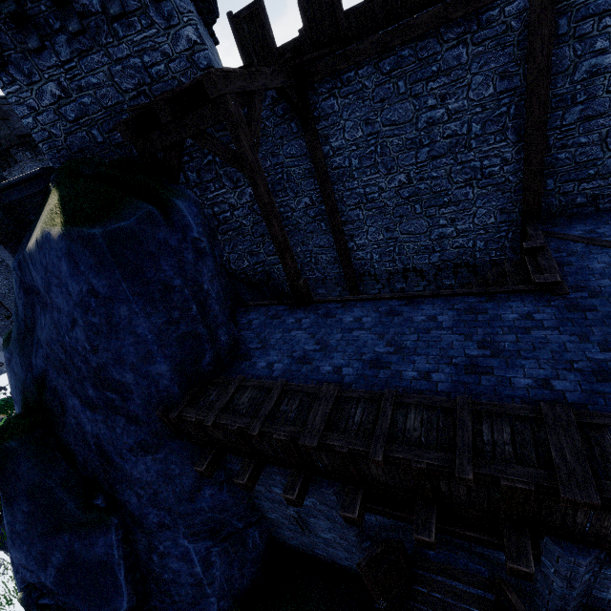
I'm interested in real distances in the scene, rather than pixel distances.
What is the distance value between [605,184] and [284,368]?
327 inches

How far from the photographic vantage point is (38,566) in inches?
284

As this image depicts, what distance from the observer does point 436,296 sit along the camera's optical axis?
6.42 m

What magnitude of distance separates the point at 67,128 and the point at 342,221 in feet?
25.4

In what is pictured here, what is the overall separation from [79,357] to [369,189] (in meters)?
8.45

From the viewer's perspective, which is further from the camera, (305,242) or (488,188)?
(305,242)

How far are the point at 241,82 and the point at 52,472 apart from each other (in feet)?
31.7

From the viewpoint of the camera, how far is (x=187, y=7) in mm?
6945

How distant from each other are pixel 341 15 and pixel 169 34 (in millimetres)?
4221

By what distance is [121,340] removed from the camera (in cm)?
619

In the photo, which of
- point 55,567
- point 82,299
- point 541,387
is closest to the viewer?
point 541,387

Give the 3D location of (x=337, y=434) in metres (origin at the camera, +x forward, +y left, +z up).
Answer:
(4.41, -0.46, -1.87)

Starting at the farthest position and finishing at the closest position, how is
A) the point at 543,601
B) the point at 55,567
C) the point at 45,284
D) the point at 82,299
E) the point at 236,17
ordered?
the point at 236,17
the point at 55,567
the point at 45,284
the point at 82,299
the point at 543,601

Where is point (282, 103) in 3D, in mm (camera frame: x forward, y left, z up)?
(8508, 651, 5623)

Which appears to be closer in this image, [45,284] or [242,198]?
[45,284]

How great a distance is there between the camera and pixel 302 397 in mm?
5277

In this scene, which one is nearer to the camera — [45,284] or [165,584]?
[45,284]

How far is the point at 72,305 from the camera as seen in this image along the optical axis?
20.4 ft

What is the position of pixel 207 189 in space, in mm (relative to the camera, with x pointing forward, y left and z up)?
(8766, 2808, 3328)

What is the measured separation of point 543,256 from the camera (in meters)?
6.34

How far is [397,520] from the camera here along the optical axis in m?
5.05

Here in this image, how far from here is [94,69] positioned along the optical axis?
23.7 ft

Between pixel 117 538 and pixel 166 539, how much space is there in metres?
1.21
